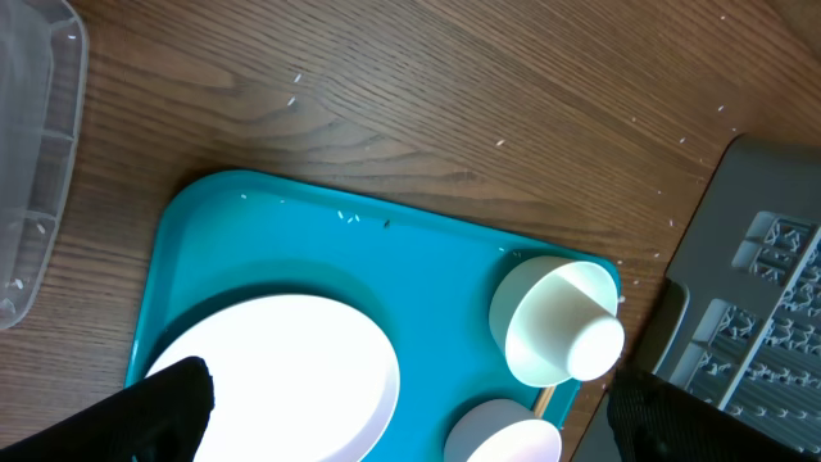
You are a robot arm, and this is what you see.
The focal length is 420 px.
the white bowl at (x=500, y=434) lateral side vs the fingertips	right
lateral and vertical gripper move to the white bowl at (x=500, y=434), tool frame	8 centimeters right and 26 centimeters down
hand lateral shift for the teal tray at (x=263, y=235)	10 centimeters left
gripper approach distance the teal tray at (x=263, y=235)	18 centimeters
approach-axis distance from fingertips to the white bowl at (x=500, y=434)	19 centimeters
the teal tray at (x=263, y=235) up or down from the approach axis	down
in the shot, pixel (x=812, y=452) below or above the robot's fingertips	below
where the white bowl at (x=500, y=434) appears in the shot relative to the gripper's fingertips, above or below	below
